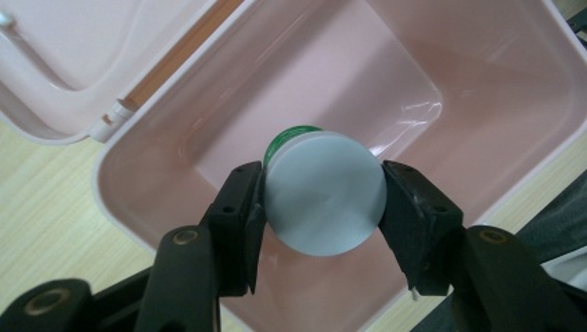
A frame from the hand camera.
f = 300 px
> What would you say the width of the small round container at (x=323, y=192) is (cm)? Reply in plain English.
3.9cm, roughly.
